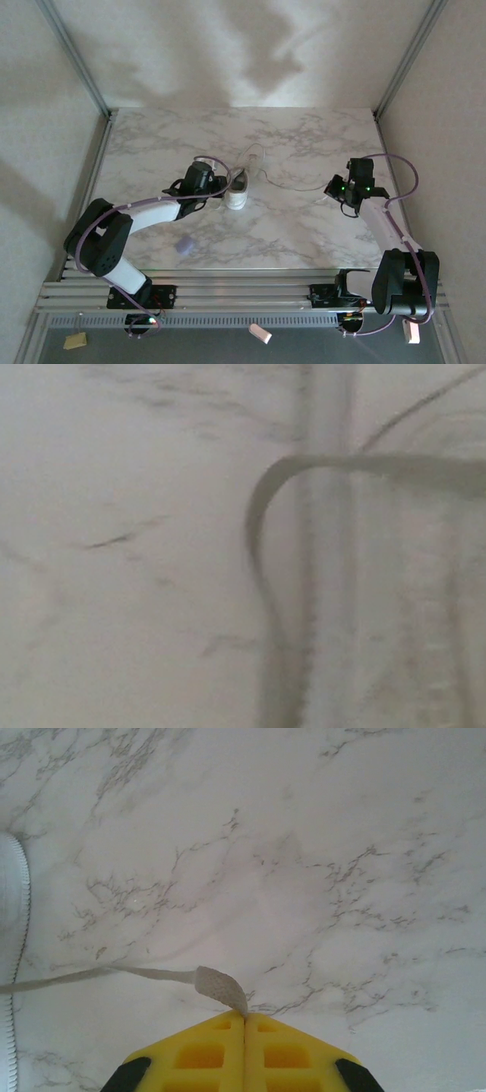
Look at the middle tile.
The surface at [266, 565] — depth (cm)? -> 18.6 cm
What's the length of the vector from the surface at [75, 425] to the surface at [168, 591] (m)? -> 0.055 m
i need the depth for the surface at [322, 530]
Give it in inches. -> 7.4 in
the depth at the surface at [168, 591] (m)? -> 0.177 m
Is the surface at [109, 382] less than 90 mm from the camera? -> no
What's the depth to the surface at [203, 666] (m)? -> 0.172 m
